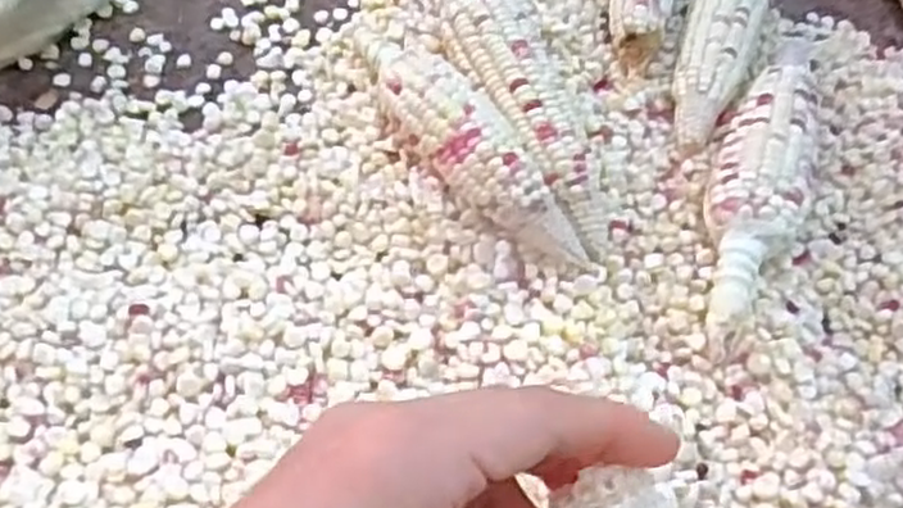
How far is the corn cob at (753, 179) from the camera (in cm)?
49.2
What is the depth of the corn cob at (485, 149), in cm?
47.8
